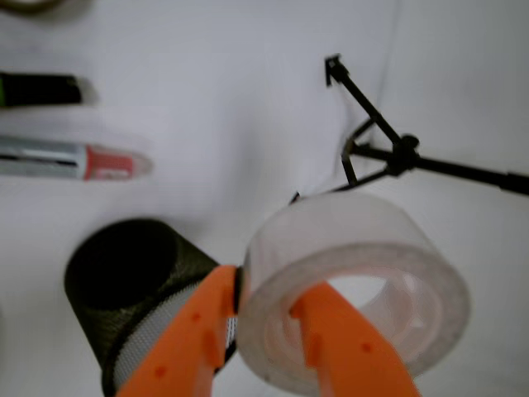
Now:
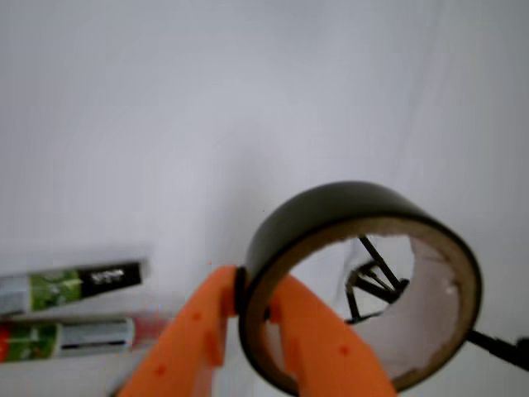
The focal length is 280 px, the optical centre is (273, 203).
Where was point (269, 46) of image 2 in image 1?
out of view
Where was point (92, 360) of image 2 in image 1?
[50, 193]
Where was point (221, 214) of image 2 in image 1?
[172, 35]
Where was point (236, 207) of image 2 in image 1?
[191, 28]
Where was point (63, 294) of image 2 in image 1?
out of view
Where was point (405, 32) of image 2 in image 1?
out of view
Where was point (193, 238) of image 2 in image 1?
[140, 61]
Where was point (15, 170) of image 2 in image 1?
out of view
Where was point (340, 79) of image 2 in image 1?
out of view
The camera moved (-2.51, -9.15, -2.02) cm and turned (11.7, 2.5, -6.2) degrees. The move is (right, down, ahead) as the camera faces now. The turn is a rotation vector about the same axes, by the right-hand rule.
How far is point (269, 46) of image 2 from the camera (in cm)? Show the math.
In image 1: out of view, so can't triangulate
Depth by eye ≈ 22.3 cm
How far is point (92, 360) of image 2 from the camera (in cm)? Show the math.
In image 1: (50, 193)
Lens distortion: small
Corrected for the turn = (50, 193) rotated by (-11.7, -2.5, 6.2) degrees = (28, 225)
Parallax in y = 225 − 360 = -135 px
Pixels from centre = 225 − 203 = 22 px
Depth = (focal length × move down − pixels from centre × move ahead) ÷ parallax = (280 × (-9.15) − 22 × (-2.02)) ÷ (-135) = (-2562 − (-44.44)) ÷ (-135) = -2517.56 ÷ (-135) = 18.6 cm
